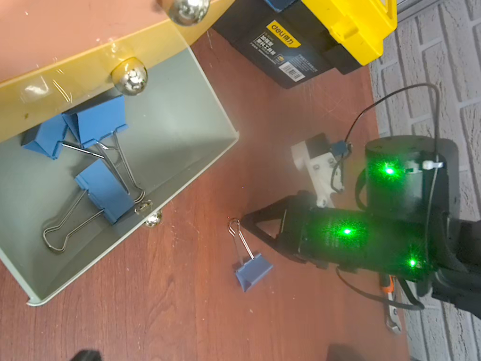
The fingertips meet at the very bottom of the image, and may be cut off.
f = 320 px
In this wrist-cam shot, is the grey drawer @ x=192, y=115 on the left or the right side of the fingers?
Left for the grey drawer @ x=192, y=115.
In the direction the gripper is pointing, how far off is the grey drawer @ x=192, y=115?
0.254m ahead.
